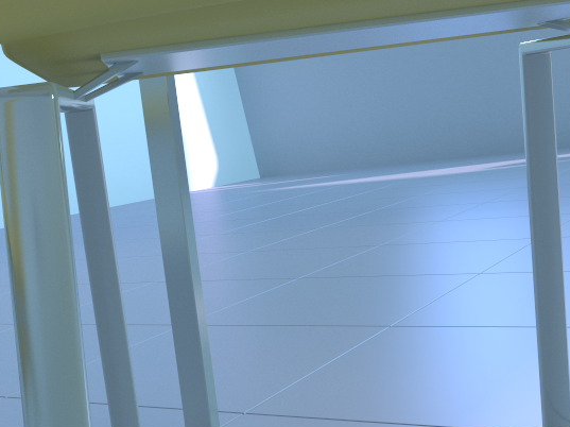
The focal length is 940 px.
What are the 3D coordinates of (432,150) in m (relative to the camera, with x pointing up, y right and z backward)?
(0.36, 0.85, -5.54)

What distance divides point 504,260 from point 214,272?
2.03 feet

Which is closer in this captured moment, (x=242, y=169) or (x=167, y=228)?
(x=167, y=228)

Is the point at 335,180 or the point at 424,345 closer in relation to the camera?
the point at 424,345

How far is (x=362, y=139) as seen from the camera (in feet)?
18.8

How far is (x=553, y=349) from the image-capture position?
0.80 m

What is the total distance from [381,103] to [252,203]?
6.38ft

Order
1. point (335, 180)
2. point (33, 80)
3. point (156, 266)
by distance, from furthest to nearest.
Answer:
point (335, 180), point (33, 80), point (156, 266)

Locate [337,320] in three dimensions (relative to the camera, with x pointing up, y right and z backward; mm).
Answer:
(-157, 76, -1388)

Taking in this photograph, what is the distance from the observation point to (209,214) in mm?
3656

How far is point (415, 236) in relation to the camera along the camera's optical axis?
2.24 m

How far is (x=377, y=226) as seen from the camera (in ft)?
8.32

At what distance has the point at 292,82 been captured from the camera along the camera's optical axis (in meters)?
5.92

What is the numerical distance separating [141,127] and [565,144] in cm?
229

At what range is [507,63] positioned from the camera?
5266mm

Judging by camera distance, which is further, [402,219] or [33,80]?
[33,80]

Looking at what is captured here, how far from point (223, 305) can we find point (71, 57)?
47.3 inches

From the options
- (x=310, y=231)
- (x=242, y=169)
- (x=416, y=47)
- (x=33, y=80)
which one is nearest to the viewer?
(x=310, y=231)

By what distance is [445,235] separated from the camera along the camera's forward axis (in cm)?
220

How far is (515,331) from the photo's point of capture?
120 centimetres

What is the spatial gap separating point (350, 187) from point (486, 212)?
1.65 m

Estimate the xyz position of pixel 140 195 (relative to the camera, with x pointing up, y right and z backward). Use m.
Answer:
(0.10, -0.79, -5.13)

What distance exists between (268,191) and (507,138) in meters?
1.53
